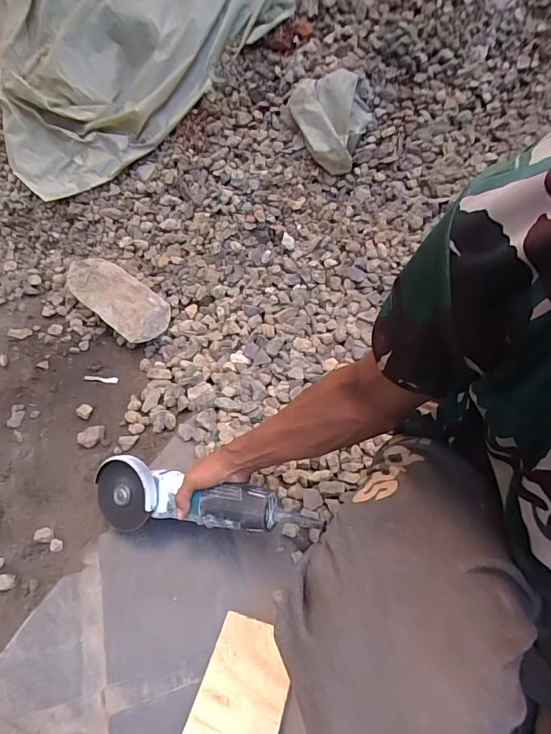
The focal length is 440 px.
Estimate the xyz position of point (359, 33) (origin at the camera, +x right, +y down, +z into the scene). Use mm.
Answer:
(198, -788, 1039)

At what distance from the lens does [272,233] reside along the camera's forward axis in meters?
0.977

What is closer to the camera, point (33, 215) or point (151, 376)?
point (151, 376)

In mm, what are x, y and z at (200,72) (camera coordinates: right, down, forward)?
(-180, -707, 1056)

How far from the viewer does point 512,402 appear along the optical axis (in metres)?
0.254

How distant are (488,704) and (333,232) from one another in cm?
89.3

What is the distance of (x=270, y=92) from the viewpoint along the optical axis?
107.1 centimetres

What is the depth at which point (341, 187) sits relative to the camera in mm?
1001

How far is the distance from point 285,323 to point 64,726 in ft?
2.273

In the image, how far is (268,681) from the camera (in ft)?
1.772

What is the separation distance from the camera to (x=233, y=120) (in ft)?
3.503

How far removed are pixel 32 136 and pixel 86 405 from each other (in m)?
0.717

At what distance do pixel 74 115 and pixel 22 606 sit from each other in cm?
106.0

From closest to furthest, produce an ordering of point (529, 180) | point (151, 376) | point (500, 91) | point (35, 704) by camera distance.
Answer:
1. point (529, 180)
2. point (35, 704)
3. point (151, 376)
4. point (500, 91)

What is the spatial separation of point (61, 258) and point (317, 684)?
1.075 metres

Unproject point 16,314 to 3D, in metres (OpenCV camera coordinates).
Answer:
(-0.598, -0.122, 1.017)

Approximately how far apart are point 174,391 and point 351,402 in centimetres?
46.7

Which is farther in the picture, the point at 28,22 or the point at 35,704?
the point at 28,22

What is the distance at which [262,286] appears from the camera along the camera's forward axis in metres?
0.938

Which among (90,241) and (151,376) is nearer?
(151,376)

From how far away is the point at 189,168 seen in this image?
1062 millimetres

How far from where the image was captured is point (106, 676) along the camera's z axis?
21.84 inches

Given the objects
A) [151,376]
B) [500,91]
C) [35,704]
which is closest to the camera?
[35,704]
